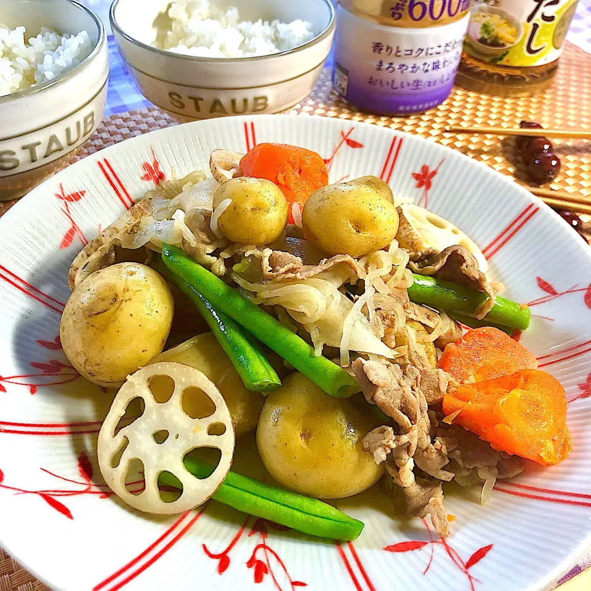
From the camera, how far is the sliced root vegetable at (176, 441)?
=> approximately 10.2 inches
Would you say the carrot slice at (516, 415) is wider than 1.8 inches? True or false?
=> false
Find the true width of the round potato with skin at (314, 441).
=> approximately 1.7 inches
How long is the carrot slice at (516, 415), measured along its longest visible side?
=> approximately 1.6 inches
Could a parallel gripper set to 0.9 inches close around the green bean at (275, 503)? True or false?
=> true
Determine the physical width of the sliced root vegetable at (176, 441).
=> approximately 1.9 inches
